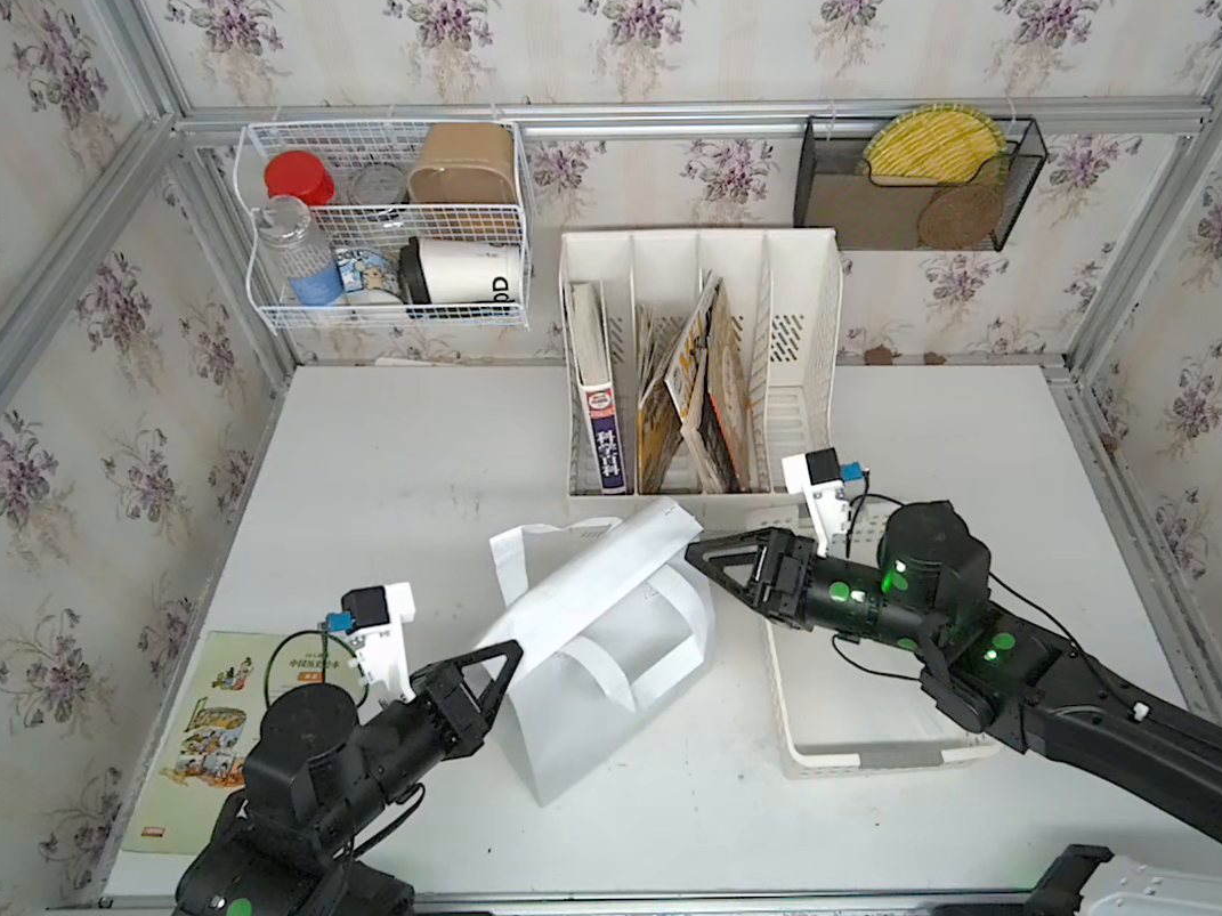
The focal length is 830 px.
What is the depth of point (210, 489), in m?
1.078
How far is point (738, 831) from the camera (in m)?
0.833
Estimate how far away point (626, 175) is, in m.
1.053
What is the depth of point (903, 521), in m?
0.588
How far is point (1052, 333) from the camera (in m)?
1.249
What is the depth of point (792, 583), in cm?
63.0
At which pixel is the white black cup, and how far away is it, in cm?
(436, 272), 95.1 cm
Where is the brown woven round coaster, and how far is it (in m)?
(951, 217), 0.988 m
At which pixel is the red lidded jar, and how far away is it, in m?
(301, 173), 0.930 m
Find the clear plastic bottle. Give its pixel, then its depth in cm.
(300, 260), 92.9 cm
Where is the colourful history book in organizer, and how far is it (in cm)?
(726, 434), 96.3 cm
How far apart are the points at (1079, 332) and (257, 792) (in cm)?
119.4
